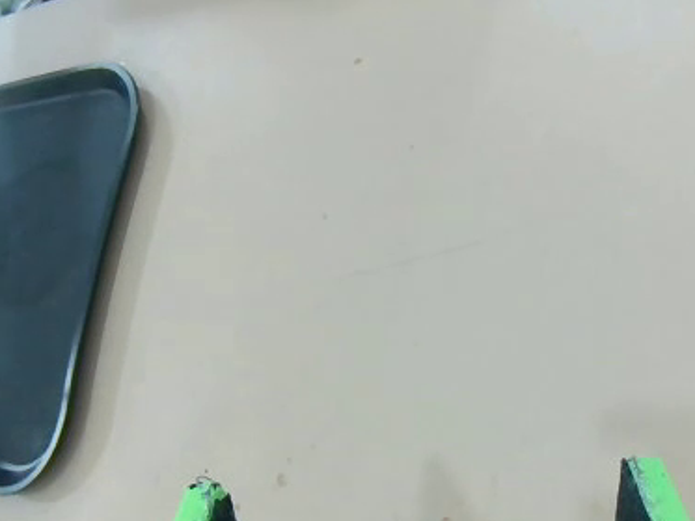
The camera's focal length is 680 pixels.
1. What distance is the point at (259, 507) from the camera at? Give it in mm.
285 millimetres
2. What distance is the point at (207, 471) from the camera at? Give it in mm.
300 millimetres
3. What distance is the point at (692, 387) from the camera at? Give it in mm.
231 millimetres
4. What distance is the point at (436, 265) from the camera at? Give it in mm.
287 millimetres
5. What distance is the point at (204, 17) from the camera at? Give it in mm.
394 millimetres
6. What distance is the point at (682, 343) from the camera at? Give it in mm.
238 millimetres
